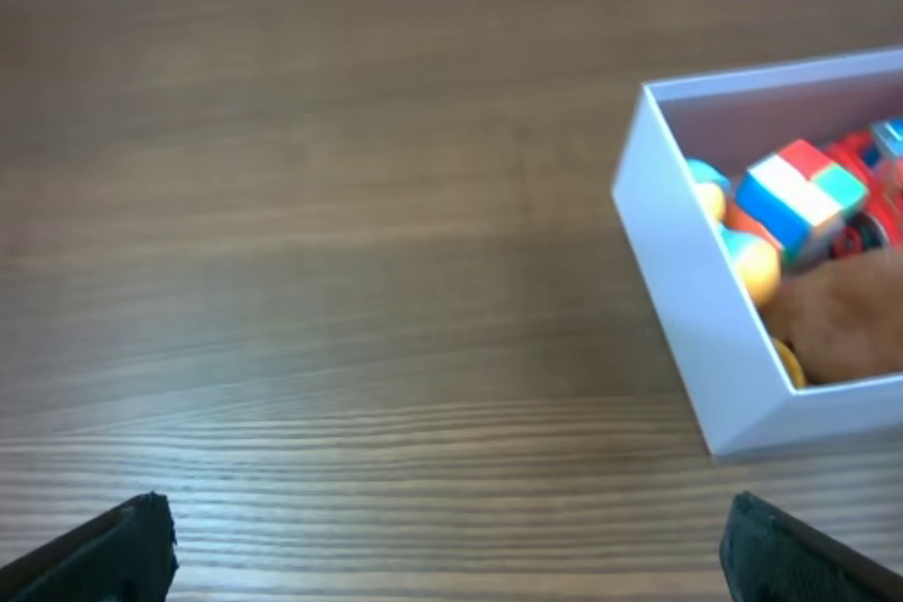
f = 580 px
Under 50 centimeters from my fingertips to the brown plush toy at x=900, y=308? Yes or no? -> yes
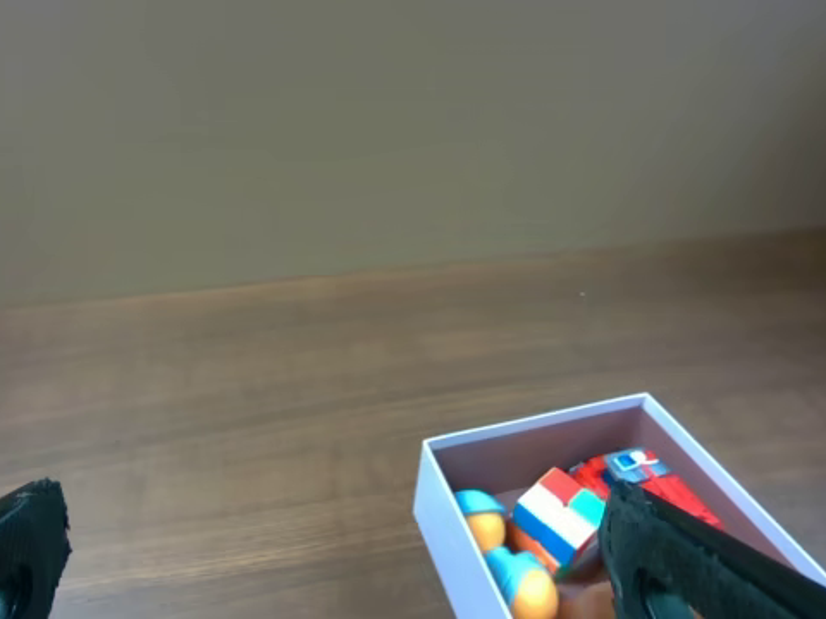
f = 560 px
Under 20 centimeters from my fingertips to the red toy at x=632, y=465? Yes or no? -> no
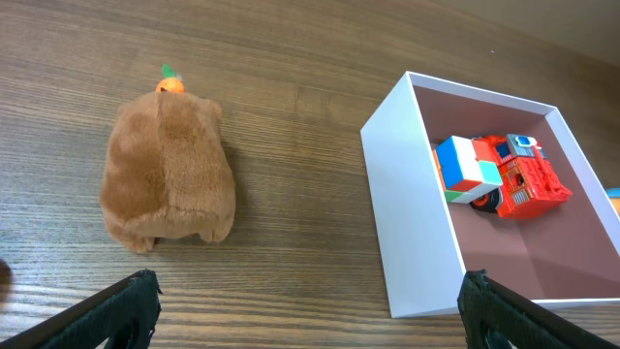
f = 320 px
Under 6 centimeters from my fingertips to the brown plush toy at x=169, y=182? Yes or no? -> no
